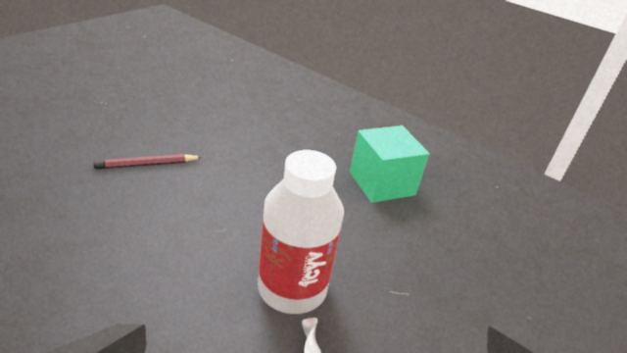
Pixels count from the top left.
Give me the fingertip distance to the bottle at (300, 234). Tell me briefly.
About 18.3 centimeters straight-line.
Which horizontal and vertical shift centers the end effector on the pencil at (143, 161)? Tell me briefly.
15.8 centimeters left and 0.8 centimeters up, then it's aligned.
Move the end effector until it points at the block at (388, 163) — how far in each direction, sideways and vertical? Answer in a sentence.
Go 6.2 centimeters right and 0.8 centimeters up.
How far forward must the end effector still travel before its fingertips draw level with the block at (388, 163)? Tell me briefly.
31.7 centimeters ahead.
Are the gripper fingertips closer than 20 centimeters to the spot at (468, 313)? Answer yes or no.
no
The spot at (83, 327) — depth? Tell me briefly.
Close to 30.5 centimeters.
From this vantage point, how far off is the pencil at (143, 161)? Tell me briefly.
43.9 centimeters, roughly.
